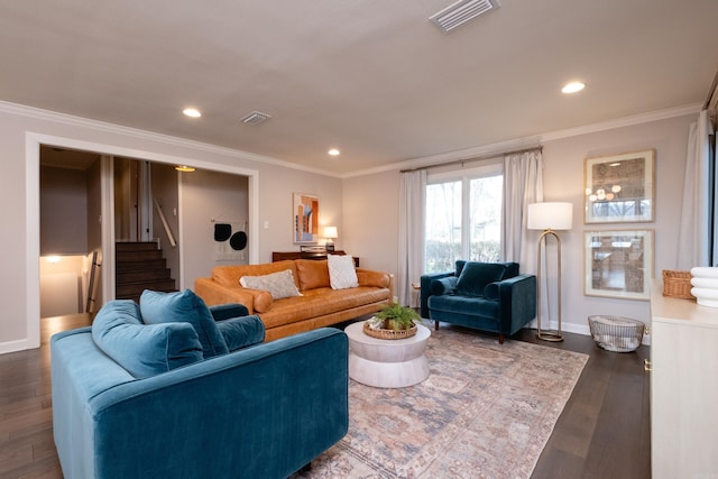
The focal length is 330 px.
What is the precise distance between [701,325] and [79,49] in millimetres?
3749

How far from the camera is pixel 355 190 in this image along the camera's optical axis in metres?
6.21

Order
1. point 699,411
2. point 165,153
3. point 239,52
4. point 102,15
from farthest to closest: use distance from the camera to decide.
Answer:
point 165,153
point 239,52
point 102,15
point 699,411

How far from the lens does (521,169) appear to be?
4203mm

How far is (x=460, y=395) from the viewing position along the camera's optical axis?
94.7 inches

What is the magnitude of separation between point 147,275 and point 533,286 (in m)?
6.20

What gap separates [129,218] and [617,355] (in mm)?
8619

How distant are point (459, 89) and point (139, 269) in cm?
604

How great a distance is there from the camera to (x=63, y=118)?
3.41 metres

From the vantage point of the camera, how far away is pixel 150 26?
200 centimetres

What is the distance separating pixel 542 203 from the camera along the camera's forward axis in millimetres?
3631

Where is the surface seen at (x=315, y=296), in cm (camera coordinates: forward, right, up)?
(382, -51, -67)

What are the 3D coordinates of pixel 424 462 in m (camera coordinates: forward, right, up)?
(1.68, 0.34, -1.15)

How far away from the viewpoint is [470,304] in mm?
3684

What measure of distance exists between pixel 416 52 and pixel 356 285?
9.95 ft

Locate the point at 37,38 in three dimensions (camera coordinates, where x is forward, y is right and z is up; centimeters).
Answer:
(212, -209, 130)

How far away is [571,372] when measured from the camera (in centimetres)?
278

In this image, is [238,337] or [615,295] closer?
[238,337]

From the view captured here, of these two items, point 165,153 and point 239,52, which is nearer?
point 239,52

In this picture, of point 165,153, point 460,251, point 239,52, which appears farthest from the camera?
point 460,251

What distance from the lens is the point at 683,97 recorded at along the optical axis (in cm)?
302

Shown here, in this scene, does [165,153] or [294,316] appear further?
[165,153]

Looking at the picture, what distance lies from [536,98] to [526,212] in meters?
1.55
